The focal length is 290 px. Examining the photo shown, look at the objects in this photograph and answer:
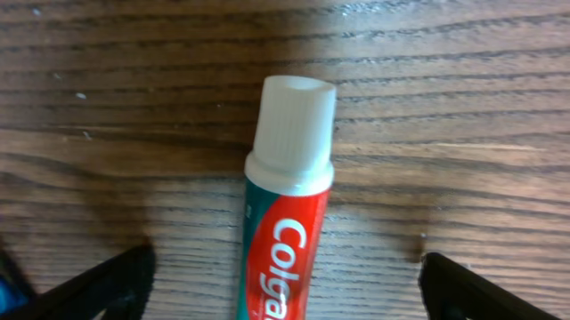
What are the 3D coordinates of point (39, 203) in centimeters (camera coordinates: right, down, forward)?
(-7.4, 1.3, 8.6)

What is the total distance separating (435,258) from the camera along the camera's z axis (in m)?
0.088

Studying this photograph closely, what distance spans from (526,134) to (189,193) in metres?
0.100

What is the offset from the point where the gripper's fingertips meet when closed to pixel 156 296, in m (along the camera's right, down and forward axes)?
(-0.045, 0.014, 0.006)

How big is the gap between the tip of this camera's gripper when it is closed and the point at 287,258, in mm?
27

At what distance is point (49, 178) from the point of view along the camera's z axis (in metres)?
0.083

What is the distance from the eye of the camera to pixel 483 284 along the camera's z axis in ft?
0.228

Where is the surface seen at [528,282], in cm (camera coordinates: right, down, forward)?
(8.9, 4.5, 10.5)

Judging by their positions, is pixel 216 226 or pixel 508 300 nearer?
pixel 508 300

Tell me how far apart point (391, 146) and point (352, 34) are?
3.3 cm

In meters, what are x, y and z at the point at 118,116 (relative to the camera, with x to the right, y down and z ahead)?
(-0.045, -0.012, 0.077)

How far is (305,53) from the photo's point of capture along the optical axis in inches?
2.85

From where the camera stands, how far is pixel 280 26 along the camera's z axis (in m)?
0.070

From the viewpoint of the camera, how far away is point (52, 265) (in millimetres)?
95

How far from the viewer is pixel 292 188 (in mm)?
63

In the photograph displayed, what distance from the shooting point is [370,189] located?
8.8 cm

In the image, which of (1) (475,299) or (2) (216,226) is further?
(2) (216,226)

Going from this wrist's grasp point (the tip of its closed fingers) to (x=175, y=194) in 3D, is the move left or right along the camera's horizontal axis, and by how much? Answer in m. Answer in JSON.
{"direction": "left", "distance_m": 0.032}

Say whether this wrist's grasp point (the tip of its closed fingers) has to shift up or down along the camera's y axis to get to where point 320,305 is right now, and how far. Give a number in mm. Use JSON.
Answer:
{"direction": "down", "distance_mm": 20}

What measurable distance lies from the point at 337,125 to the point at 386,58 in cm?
2.1

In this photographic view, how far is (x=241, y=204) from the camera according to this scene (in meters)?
0.088

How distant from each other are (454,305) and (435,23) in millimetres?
74

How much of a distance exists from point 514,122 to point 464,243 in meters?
0.042

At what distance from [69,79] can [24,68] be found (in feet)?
0.034

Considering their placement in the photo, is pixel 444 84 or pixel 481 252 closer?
pixel 444 84
